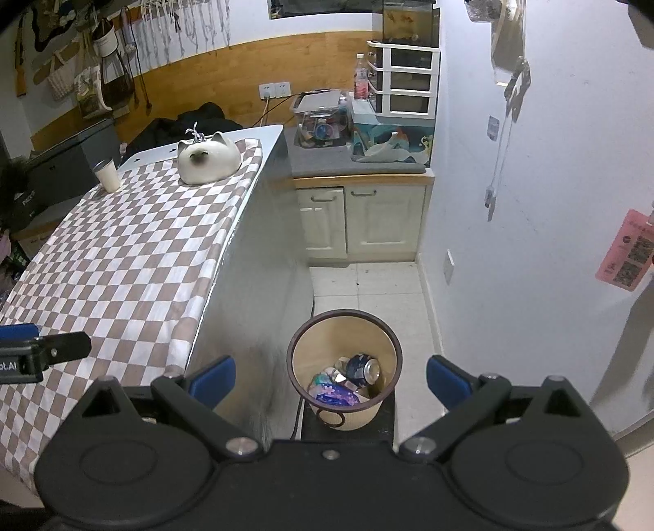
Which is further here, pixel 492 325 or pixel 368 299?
pixel 368 299

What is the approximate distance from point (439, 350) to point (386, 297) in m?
0.374

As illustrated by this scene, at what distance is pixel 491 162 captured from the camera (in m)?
0.633

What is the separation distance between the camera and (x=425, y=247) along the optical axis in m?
1.353

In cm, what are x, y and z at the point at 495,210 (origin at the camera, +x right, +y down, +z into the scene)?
(39.4, -17.8, 65.4)

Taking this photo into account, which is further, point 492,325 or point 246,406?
point 492,325

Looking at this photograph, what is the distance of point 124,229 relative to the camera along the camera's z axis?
0.615 metres

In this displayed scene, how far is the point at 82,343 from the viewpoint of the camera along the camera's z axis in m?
0.157

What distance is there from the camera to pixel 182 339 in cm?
38.1

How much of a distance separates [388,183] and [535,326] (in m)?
0.869

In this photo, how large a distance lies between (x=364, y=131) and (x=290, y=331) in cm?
79.1

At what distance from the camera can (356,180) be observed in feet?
3.857

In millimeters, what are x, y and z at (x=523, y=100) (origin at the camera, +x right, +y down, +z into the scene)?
(378, -366, 434)

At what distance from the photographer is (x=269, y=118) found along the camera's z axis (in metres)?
1.478

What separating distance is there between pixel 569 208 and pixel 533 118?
0.654 feet

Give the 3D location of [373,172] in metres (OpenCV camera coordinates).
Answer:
(0.160, -0.444, 1.156)

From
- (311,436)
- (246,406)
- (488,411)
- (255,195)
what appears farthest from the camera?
(311,436)

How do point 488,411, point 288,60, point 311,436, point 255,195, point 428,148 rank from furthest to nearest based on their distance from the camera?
point 288,60 → point 428,148 → point 311,436 → point 255,195 → point 488,411

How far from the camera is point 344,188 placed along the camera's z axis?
1210 mm

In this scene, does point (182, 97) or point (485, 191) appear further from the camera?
point (182, 97)

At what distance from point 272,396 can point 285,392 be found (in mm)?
120

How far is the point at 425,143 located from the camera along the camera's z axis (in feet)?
3.598

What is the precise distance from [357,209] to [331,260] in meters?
0.331
